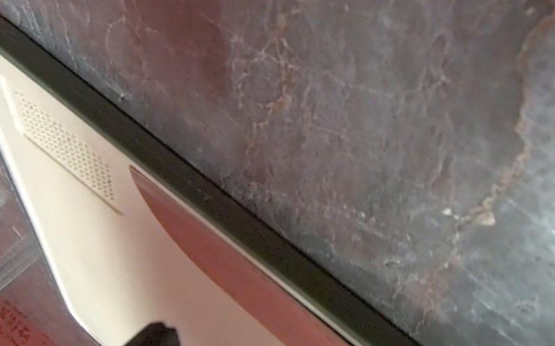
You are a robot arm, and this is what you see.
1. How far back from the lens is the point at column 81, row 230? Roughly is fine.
About 0.32m.
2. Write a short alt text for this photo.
A tilted close-up of a pale flat item with a dark edge against a dark, veined surface.
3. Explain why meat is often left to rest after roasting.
Resting lets the juices settle back through the meat, so less runs out when it is carved.
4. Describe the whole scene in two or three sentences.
A flat cream-coloured item with a dark edge lies diagonally across the lower left, with a patch of small dots and a curved, pointed reddish shape on it. Beside it is a dark grey surface with marble-like veins and rusty brown lines. A small black shape pokes in at the bottom edge.
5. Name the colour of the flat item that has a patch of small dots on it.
Cream or off-white
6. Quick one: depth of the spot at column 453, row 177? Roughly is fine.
About 0.11m.
